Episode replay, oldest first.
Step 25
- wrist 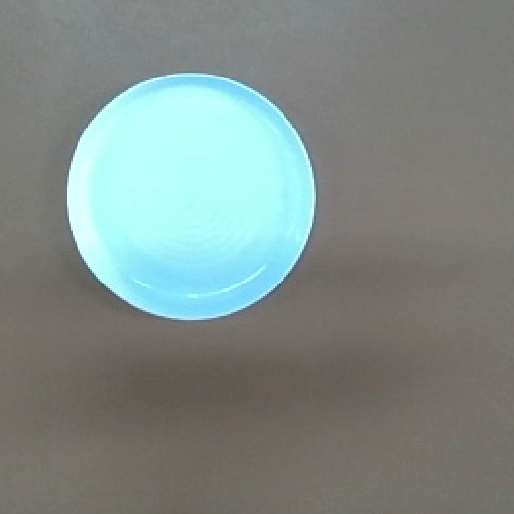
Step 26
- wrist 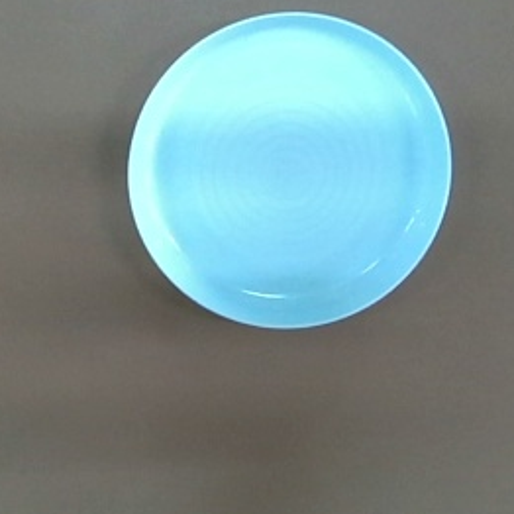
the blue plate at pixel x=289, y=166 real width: 0.186 meters
